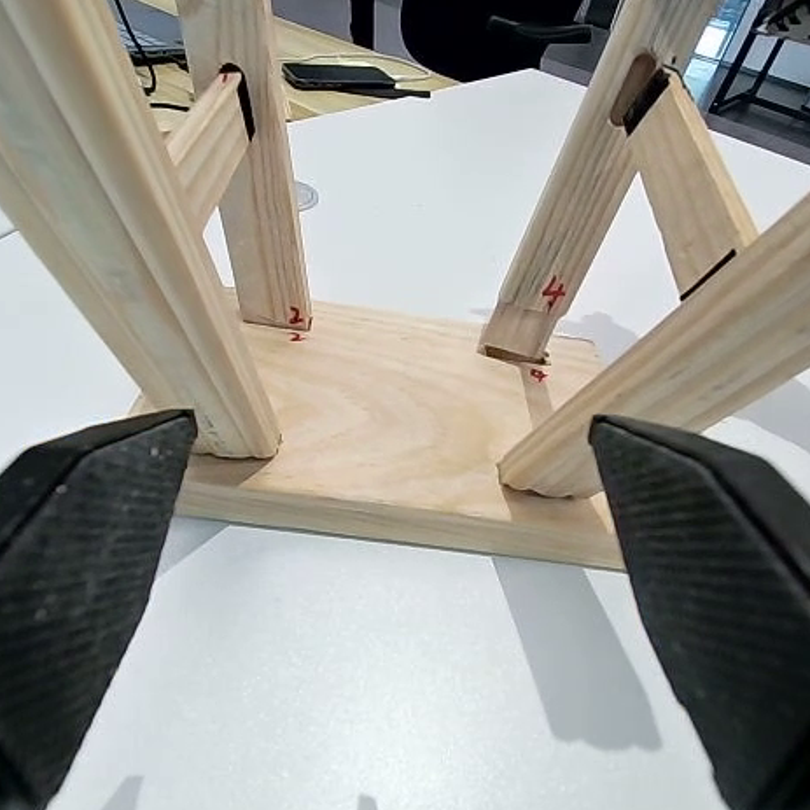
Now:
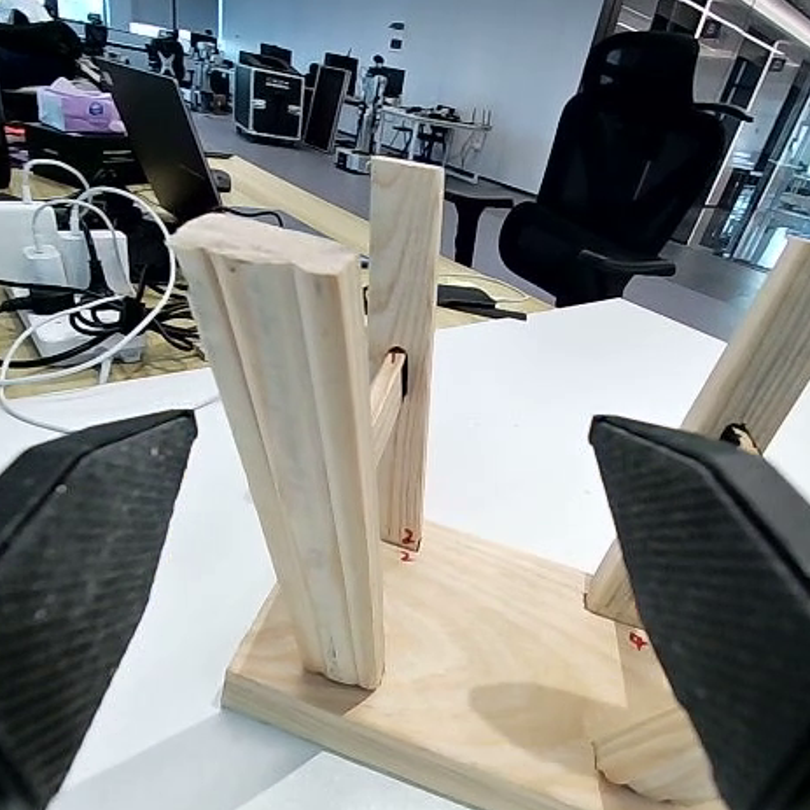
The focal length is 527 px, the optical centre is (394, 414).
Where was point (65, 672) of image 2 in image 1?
on the gripper
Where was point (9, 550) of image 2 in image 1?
on the gripper
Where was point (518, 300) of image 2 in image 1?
[421, 77]
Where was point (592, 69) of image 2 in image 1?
out of view
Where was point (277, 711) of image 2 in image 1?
hidden
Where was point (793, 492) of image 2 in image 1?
on the gripper
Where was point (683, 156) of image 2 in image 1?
out of view
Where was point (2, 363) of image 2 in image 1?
out of view
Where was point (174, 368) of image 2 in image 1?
hidden
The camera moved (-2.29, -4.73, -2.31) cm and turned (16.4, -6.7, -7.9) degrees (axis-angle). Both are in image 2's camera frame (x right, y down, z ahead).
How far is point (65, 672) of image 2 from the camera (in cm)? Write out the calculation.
Same point in image 1: it moves with the camera, so can't triangulate
Estimated depth ≈ 6.2 cm
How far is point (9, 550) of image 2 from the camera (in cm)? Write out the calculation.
Same point in image 1: it moves with the camera, so can't triangulate
Estimated depth ≈ 5.4 cm
